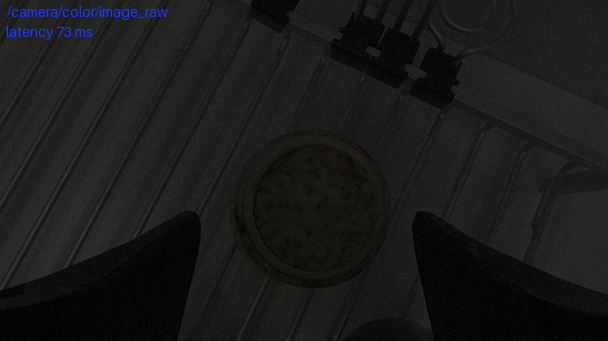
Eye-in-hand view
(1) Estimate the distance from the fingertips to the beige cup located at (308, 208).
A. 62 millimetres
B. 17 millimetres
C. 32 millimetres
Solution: B
